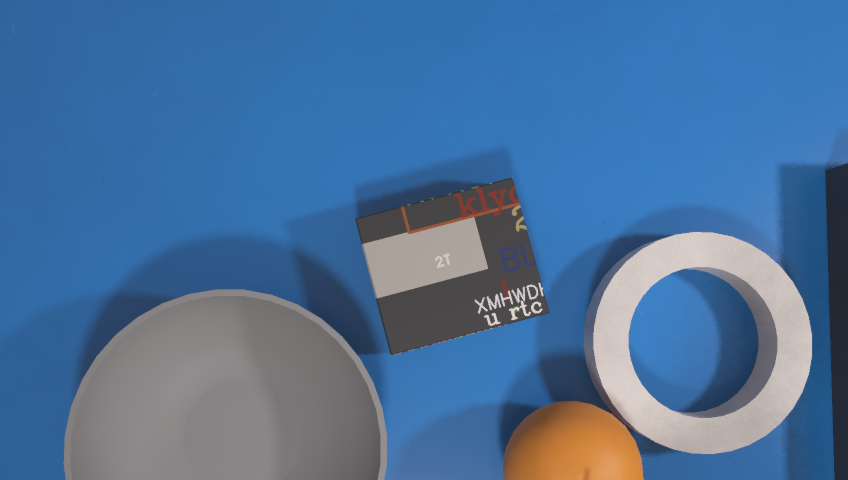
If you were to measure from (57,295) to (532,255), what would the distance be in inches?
9.77

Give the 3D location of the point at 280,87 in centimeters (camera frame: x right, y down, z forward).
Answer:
(-7.7, -8.2, 47.6)

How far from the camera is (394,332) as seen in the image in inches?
17.19

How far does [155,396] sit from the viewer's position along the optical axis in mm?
452

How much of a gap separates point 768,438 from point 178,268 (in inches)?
12.76

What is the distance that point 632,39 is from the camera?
1.583 feet

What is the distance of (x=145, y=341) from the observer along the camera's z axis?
17.16 inches

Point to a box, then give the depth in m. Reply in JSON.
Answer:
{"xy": [451, 266], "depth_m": 0.440}

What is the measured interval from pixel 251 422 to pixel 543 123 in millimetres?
221

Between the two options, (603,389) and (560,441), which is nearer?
(560,441)

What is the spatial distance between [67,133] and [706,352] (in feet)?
1.179

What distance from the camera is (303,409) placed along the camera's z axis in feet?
1.502

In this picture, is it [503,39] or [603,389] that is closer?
[603,389]

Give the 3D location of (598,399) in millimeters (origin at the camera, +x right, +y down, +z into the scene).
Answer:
(92, 84, 466)

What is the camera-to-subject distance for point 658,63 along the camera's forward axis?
18.97 inches

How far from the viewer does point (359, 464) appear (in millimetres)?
440

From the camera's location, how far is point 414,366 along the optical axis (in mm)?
465

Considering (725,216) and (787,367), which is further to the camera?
(725,216)
